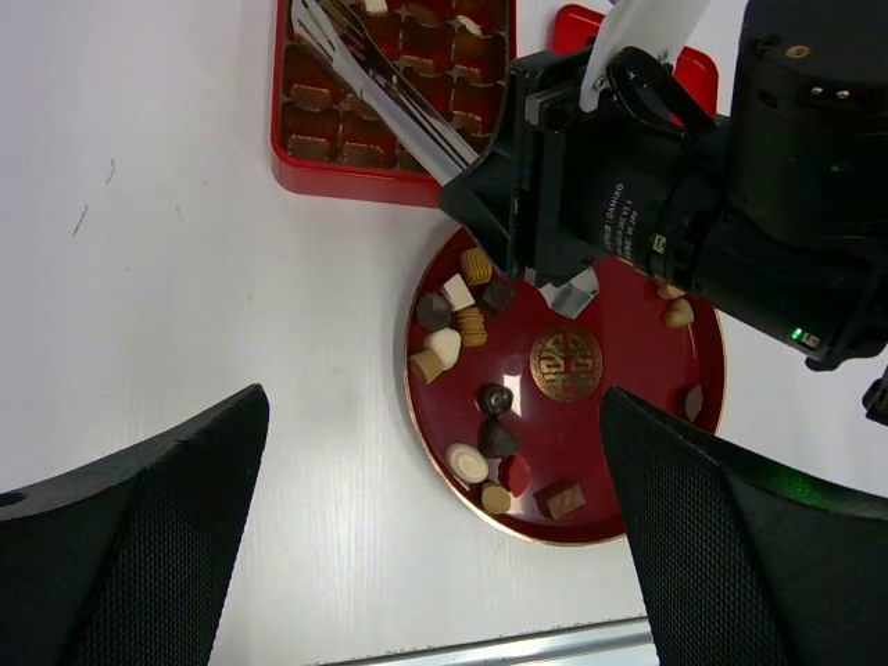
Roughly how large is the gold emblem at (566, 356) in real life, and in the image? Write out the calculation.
Actual size ≈ 6.7 cm
Edge pixels: (566, 325), (566, 401)
Size in pixels = 401 - 325 = 76 px
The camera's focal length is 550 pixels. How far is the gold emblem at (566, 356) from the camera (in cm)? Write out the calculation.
Depth = focal length * actual size / size in pixels = 550 * 6.7 / 76 = 48.5 cm
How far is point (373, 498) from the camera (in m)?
0.423
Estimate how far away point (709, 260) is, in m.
0.189
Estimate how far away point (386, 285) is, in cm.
44.3
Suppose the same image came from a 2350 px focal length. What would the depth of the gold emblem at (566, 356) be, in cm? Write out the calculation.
Depth = focal length * actual size / size in pixels = 2350 * 6.7 / 76 = 207.2 cm
